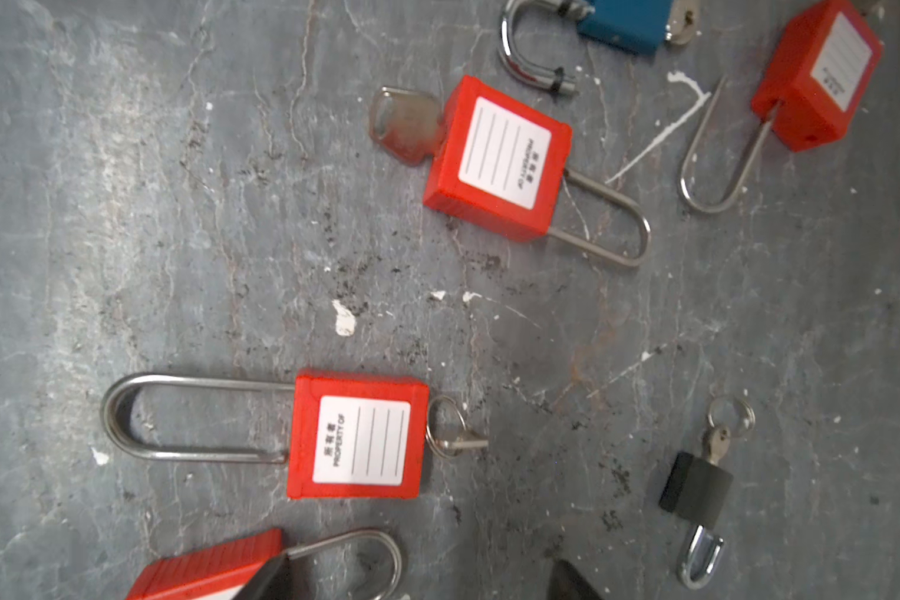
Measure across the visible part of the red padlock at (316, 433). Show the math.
Physical span ~ 12.9 cm
Endpoints: (108, 435), (476, 433)
Span in pixels = sqrt((476 - 108)**2 + (435 - 433)**2) = 368 px
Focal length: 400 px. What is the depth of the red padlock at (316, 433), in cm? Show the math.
Distance from the camera = focal length * physical span / span in pixels = 400 * 12.9 / 368 = 14.0 cm
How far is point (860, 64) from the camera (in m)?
0.180
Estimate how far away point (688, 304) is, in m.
0.192
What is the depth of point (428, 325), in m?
0.158
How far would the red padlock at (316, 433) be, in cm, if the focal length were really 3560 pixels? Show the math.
Distance from the camera = focal length * physical span / span in pixels = 3560 * 12.9 / 368 = 124.8 cm
